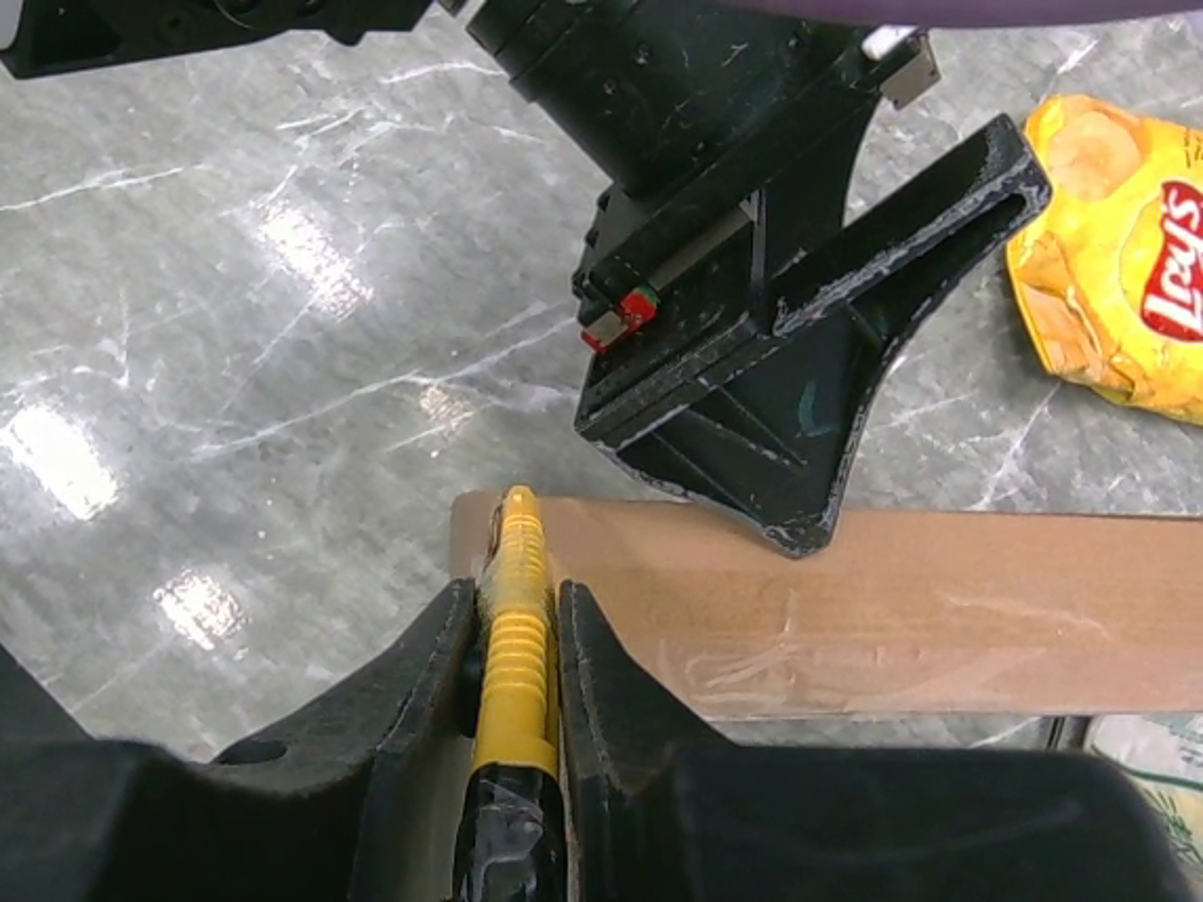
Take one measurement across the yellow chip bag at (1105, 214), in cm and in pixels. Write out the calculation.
True span ~ 15.6 cm
Opposite edges: (1105, 104), (1105, 394)
Span in the image = 394 - 104 = 290 px
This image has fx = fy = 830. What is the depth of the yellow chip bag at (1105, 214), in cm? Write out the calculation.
Distance = focal length * true span / span in the image = 830 * 15.6 / 290 = 44.6 cm
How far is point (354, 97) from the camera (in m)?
0.40
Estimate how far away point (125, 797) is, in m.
0.03
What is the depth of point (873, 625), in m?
0.24
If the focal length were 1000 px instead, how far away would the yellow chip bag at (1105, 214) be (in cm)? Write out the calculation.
Distance = focal length * true span / span in the image = 1000 * 15.6 / 290 = 53.8 cm
